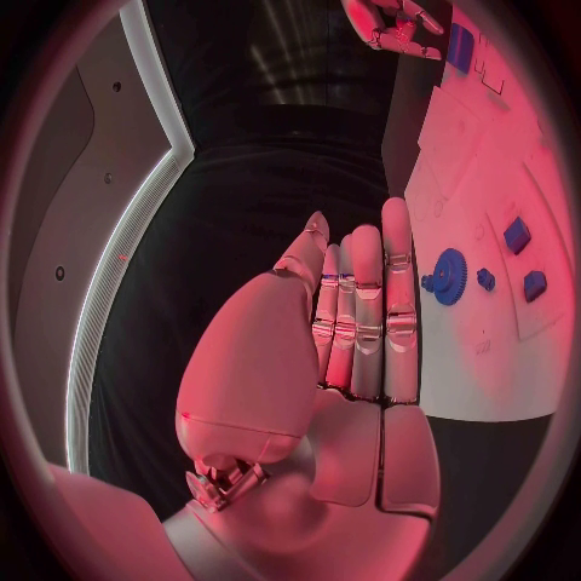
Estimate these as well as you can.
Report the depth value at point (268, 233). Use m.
About 0.837 m.
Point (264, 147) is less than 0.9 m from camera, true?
No.
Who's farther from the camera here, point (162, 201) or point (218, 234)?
Point (162, 201).
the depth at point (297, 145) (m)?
About 1.113 m.
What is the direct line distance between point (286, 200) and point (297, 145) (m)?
About 0.545 m.
